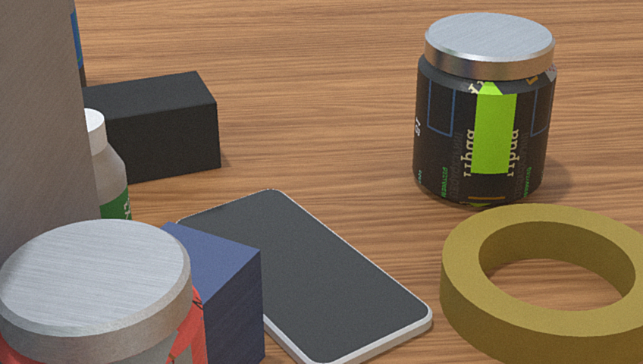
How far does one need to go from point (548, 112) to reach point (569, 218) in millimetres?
70

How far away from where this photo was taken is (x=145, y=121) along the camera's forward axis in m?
0.543

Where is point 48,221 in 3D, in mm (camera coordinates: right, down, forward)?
(-104, 15, 345)

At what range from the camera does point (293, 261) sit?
47.5 cm

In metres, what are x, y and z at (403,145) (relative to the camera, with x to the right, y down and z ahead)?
(0.055, -0.024, 0.603)

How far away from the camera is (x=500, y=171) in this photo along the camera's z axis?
51.7 cm

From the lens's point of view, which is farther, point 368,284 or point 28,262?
point 368,284

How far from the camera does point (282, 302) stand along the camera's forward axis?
1.457ft

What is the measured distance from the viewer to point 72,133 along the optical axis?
0.372 meters

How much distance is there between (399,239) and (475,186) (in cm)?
5.7

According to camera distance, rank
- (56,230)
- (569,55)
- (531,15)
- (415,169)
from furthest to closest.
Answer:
1. (531,15)
2. (569,55)
3. (415,169)
4. (56,230)

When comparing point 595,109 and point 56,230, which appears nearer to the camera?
point 56,230

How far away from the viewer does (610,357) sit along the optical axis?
0.406 metres

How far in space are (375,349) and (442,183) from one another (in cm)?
14.4

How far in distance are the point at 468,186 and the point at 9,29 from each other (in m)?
0.297

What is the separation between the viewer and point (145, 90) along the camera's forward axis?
0.568 meters

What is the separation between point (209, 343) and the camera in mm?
371
